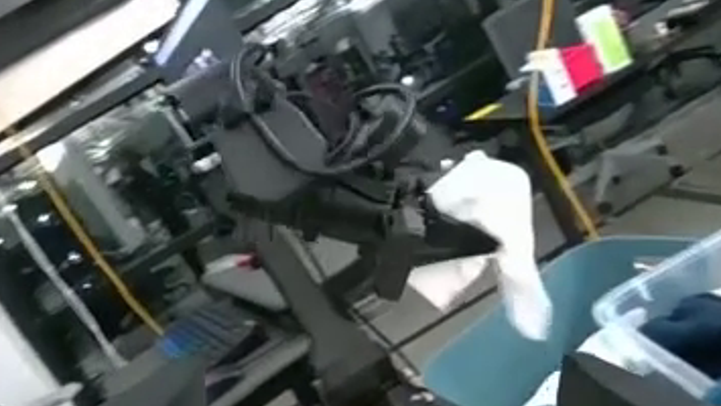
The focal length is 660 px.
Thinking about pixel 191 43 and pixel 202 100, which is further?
pixel 191 43

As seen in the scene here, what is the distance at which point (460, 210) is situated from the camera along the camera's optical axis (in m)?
0.49

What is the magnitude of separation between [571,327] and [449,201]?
344mm

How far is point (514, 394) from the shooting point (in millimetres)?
710

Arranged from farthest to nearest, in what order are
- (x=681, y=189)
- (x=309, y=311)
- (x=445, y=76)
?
1. (x=445, y=76)
2. (x=681, y=189)
3. (x=309, y=311)

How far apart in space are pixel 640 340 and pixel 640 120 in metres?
3.76

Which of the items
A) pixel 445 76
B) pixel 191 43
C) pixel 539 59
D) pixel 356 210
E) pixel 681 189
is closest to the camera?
pixel 356 210

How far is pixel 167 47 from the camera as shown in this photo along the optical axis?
142.4cm

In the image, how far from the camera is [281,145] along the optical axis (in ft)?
1.40

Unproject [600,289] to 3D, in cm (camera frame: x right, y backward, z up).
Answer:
(27.2, -75.2, -9.9)

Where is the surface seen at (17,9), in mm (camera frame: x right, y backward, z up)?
(-1750, -3353, 985)

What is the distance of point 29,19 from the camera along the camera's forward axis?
3.38 meters

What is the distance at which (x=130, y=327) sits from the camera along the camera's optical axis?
371.4 cm

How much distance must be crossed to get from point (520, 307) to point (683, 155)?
3460mm

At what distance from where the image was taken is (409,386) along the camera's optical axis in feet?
2.49

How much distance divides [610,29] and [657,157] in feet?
4.55

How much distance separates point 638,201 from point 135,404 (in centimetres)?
357.5

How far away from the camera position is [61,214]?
3.56 m

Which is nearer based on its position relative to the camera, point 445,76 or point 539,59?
point 539,59

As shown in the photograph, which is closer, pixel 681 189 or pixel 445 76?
pixel 681 189

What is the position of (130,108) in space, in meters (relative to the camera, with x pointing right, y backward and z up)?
(-1.246, -3.565, 0.508)

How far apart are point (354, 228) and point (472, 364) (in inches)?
11.77

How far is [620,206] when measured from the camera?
11.099 ft
